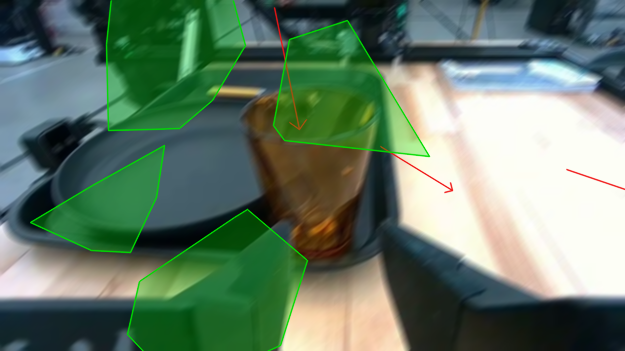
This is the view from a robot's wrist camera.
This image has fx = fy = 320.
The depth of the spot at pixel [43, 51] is 440 centimeters.
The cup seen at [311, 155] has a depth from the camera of 18 centimeters.
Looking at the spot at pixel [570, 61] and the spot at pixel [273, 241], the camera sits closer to the spot at pixel [273, 241].
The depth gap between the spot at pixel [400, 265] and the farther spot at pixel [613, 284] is 14 centimeters.
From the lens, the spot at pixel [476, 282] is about 6 centimeters away.
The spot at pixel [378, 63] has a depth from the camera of 66 centimeters.
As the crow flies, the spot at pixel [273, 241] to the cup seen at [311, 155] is 10 centimeters.
